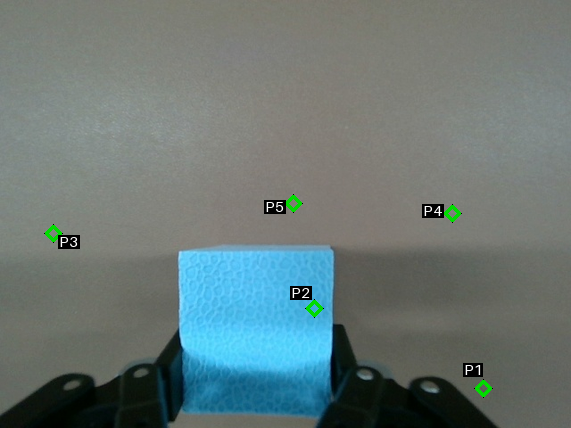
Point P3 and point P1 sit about 25.8 centimetres from each other.
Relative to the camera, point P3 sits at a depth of 18.9 centimetres.
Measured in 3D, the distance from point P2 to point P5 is 7.0 centimetres.
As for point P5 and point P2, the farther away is point P5.
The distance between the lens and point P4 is 19.0 centimetres.
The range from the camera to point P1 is 19.5 centimetres.
